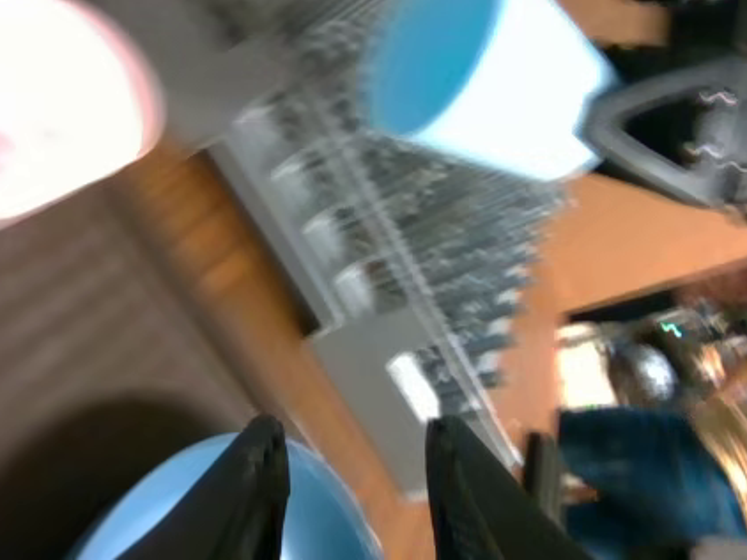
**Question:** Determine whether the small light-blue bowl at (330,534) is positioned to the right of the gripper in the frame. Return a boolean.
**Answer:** False

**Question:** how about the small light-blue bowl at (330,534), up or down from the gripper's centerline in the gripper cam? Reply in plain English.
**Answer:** Shift down, then it points at the small light-blue bowl at (330,534).

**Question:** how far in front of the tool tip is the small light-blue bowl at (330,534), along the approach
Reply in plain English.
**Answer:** Roughly 14.4 cm ahead of the tips.

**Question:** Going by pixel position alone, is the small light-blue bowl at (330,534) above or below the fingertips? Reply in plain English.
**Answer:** The small light-blue bowl at (330,534) appears below the fingertips in the photo.

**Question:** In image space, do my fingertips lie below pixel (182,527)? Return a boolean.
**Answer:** False.

